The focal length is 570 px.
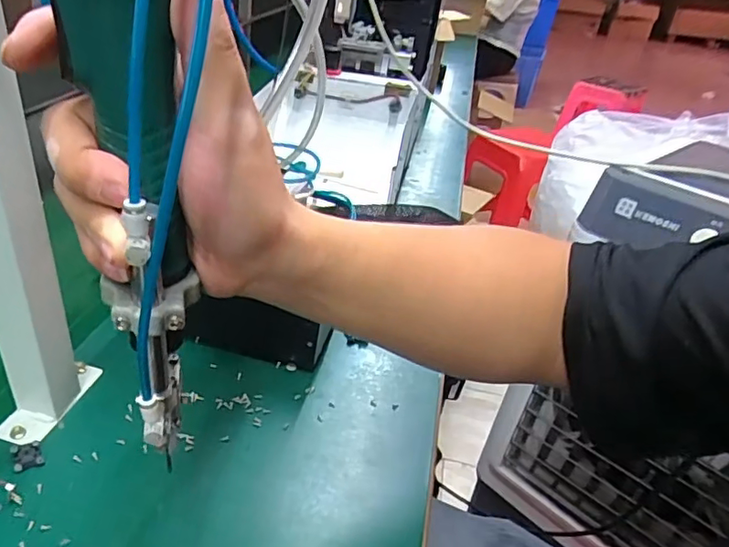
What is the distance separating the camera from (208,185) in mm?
226

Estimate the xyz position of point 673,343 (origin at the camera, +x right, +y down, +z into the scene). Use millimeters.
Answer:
(168, 40, 335)

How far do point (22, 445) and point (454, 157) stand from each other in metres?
0.901

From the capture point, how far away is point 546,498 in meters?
0.847

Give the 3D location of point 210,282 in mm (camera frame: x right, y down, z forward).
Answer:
(-75, 4, 267)

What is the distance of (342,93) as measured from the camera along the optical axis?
0.900 m

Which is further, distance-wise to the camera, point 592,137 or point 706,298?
point 592,137

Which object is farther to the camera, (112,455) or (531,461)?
(531,461)

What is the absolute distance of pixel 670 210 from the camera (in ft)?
2.159

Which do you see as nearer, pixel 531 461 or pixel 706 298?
pixel 706 298

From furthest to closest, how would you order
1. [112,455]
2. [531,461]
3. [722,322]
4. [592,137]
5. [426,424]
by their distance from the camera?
[592,137] → [531,461] → [426,424] → [112,455] → [722,322]

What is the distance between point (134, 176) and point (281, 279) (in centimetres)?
9.3

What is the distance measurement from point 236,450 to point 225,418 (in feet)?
0.119

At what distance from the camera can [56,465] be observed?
1.307 feet

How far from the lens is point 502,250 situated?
1.227ft

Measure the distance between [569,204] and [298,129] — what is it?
3.062 ft

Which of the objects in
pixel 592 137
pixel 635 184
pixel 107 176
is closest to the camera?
pixel 107 176

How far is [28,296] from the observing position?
1.227 feet

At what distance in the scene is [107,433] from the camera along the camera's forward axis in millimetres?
429

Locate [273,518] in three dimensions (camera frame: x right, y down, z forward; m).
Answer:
(-0.067, 0.180, 0.398)

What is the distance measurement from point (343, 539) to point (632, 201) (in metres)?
0.493

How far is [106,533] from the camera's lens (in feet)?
1.194

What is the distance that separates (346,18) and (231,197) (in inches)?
34.68
